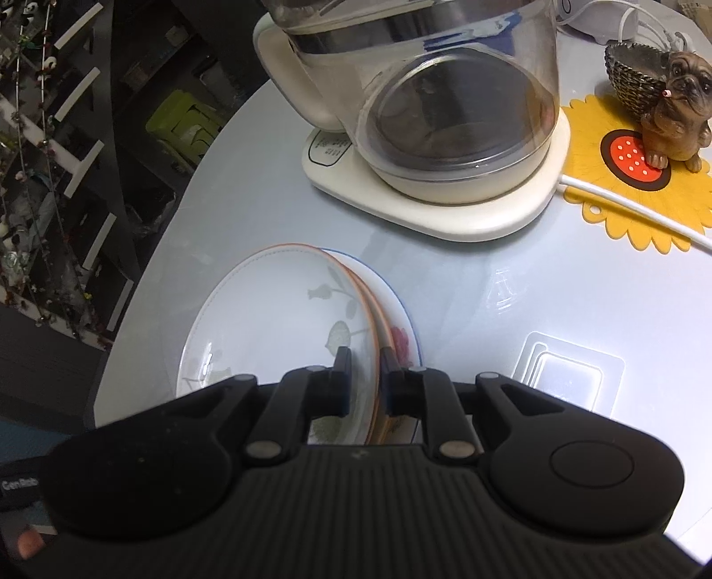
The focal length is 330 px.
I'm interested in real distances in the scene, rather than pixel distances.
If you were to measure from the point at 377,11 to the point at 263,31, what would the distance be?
0.122m

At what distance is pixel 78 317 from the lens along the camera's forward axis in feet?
3.314

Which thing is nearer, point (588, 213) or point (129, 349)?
point (588, 213)

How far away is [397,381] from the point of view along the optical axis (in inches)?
3.93

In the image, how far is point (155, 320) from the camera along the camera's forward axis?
398 mm

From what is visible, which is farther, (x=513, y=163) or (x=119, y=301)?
(x=119, y=301)

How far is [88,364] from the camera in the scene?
136.9 cm

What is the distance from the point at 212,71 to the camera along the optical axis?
1.814 metres

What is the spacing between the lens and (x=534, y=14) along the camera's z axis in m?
0.103

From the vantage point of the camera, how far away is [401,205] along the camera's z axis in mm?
232

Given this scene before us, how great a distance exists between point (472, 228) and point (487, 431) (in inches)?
6.07

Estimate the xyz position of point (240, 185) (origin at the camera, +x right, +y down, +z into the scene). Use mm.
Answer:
(-155, -113, 399)

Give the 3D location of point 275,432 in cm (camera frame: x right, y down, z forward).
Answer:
(-1.8, 3.4, 6.3)

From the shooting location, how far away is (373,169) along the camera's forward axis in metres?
0.241

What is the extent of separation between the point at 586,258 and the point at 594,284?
2.0 cm

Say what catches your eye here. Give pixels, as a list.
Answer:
- floral plate [276,321]

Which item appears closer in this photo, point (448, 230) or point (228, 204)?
point (448, 230)

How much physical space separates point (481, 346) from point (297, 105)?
0.236m
